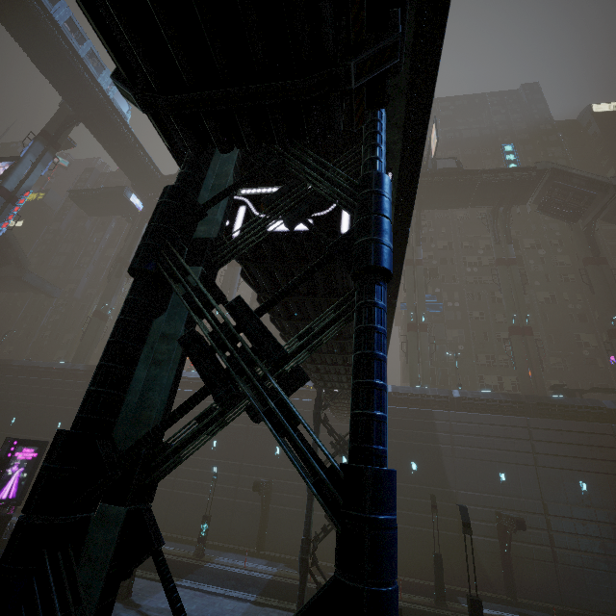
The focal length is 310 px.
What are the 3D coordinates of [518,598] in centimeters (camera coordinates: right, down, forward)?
(1424, 1965, 2086)

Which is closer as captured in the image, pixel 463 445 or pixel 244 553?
pixel 244 553

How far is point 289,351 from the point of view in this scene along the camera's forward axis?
3859 mm

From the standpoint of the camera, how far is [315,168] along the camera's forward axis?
151 inches

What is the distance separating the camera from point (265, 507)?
2516 cm

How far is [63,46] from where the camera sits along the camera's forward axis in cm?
3133

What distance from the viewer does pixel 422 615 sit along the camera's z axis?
54.2 feet

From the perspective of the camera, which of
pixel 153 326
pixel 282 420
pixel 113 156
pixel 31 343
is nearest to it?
pixel 282 420

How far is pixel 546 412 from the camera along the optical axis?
26.0 metres

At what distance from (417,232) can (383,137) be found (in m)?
40.0

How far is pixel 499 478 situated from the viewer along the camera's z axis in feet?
79.3

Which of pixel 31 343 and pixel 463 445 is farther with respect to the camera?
pixel 31 343

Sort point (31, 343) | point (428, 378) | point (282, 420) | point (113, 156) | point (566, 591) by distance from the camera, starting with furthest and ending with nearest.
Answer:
point (31, 343)
point (113, 156)
point (428, 378)
point (566, 591)
point (282, 420)

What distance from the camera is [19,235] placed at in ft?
223

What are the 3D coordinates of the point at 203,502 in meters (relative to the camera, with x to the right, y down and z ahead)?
(-9.05, 16.90, 26.70)

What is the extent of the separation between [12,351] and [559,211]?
80.9 meters

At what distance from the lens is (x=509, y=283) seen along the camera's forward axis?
35719mm

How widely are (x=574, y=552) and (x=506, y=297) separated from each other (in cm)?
2308

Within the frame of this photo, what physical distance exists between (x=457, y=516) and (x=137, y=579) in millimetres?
21694

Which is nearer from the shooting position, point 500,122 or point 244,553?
point 244,553

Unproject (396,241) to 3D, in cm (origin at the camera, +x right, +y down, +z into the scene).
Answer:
(232, -176, 810)

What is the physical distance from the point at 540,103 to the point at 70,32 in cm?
7287

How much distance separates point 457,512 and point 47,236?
81.6m
